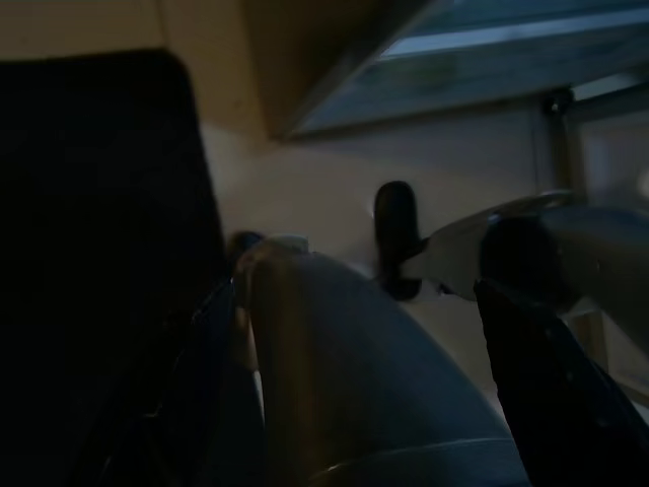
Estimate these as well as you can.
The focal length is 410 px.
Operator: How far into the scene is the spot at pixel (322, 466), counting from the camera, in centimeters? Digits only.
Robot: 10.6
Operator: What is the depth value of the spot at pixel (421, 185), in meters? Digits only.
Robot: 0.649
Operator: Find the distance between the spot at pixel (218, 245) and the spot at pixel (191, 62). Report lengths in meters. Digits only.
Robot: 0.251
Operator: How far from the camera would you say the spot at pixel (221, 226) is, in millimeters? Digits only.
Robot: 585
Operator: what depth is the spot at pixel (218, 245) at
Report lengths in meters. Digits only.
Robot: 0.586
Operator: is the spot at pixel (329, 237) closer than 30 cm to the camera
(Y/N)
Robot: N
